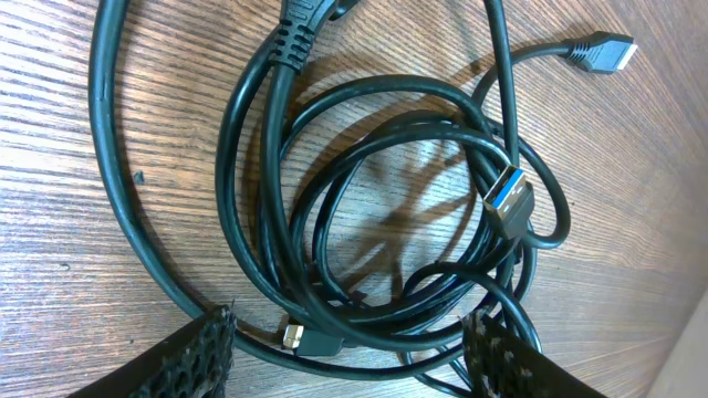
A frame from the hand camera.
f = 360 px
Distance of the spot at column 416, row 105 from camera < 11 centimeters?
nope
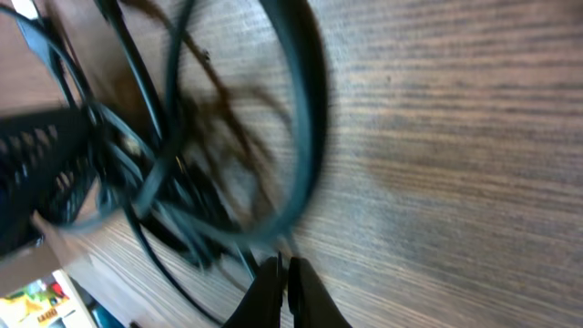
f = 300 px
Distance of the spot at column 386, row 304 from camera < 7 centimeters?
nope
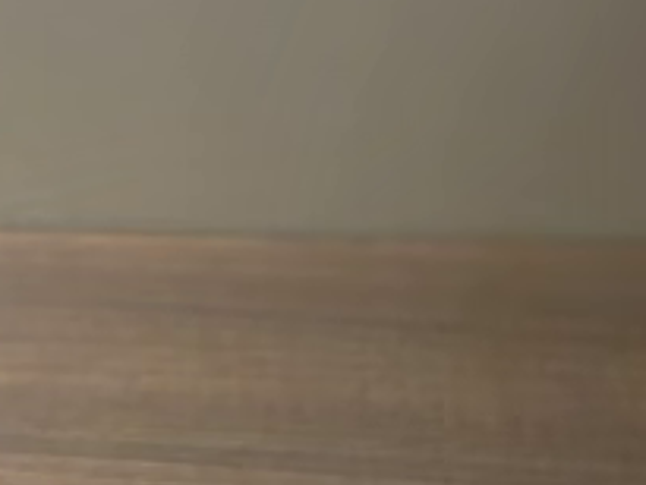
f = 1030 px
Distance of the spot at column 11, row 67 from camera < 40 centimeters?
nope
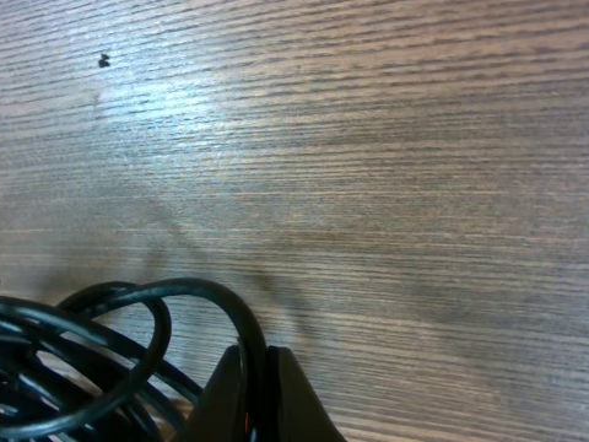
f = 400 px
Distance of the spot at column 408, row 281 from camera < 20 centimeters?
yep
